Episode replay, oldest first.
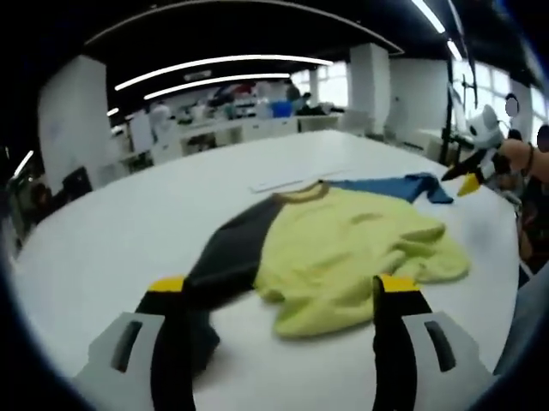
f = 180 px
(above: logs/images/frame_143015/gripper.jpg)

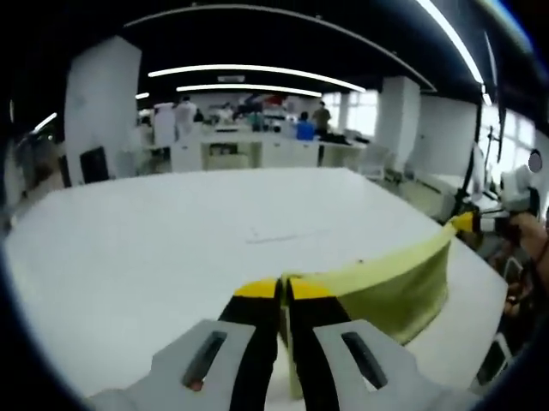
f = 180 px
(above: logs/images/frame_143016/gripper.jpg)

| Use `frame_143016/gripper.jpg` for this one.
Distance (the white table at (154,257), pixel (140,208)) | 30.5 centimeters |
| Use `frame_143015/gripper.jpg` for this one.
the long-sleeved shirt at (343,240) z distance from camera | 25.4 centimeters |
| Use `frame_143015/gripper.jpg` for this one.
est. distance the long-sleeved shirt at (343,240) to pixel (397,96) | 492.5 centimeters |
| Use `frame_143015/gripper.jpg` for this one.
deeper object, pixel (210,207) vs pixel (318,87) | Pixel (318,87) |
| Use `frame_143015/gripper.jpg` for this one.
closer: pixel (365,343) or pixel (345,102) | Pixel (365,343) |
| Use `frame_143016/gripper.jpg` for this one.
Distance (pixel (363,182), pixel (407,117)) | 376.4 centimeters |
